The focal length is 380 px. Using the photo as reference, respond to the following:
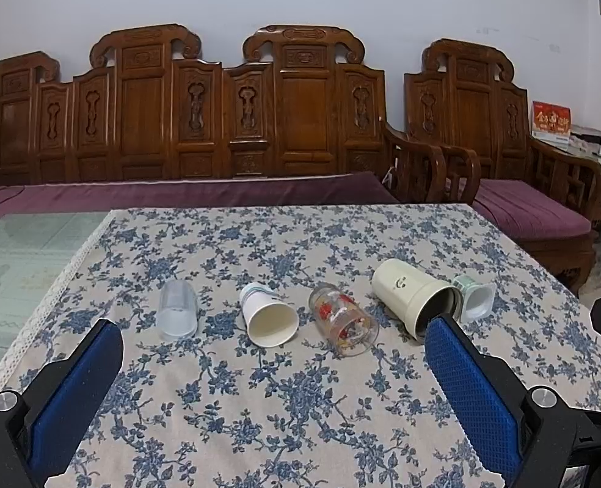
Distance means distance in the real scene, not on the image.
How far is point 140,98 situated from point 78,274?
1095 mm

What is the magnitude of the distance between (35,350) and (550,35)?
2409mm

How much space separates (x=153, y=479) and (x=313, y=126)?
4.748ft

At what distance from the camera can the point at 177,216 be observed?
88.9cm

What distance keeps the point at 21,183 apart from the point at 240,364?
166.5cm

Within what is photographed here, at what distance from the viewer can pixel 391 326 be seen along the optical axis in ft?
1.810

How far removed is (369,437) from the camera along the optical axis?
37.5 cm

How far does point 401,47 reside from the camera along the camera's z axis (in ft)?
4.902

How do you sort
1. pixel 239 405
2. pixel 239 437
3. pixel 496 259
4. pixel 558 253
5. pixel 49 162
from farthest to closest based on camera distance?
pixel 49 162 → pixel 558 253 → pixel 496 259 → pixel 239 405 → pixel 239 437

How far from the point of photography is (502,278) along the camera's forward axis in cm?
66.9

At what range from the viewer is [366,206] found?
0.976 metres

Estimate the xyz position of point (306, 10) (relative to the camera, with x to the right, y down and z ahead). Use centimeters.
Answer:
(4.2, -100.3, 139.5)

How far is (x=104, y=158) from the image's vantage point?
57.77 inches

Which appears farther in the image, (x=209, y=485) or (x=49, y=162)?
(x=49, y=162)

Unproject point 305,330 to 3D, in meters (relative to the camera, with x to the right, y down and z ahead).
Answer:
(0.008, 0.127, 0.541)

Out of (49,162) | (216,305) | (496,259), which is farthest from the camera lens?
(49,162)

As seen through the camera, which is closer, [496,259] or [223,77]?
[496,259]

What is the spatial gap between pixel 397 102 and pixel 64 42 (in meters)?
1.608

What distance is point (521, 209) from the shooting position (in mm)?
1221

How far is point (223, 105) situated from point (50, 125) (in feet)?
2.767

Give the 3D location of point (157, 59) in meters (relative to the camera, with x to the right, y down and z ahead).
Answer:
(-0.608, -0.787, 1.389)

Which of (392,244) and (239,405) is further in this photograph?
(392,244)

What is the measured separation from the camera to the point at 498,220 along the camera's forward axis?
1139mm
